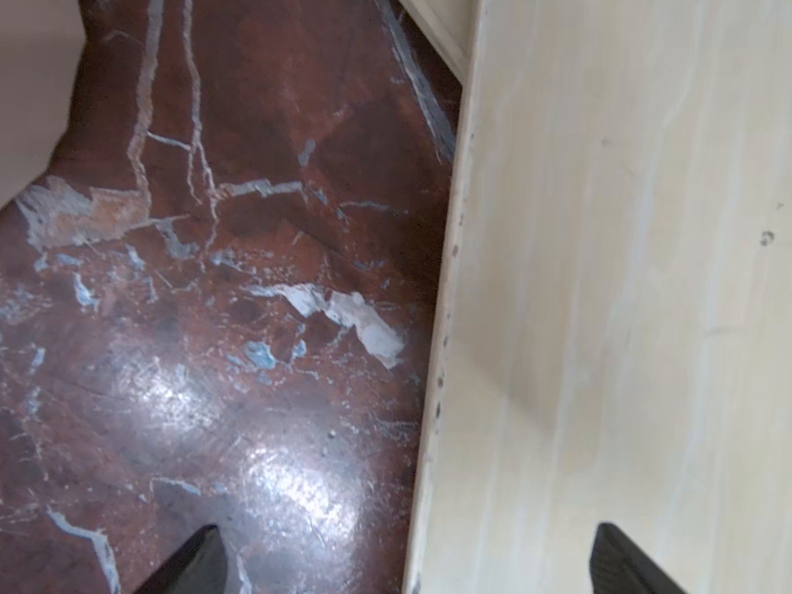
How far the fingers are from the board located at (x=739, y=348), in centimetres? Just the number.
Answer:
12.5
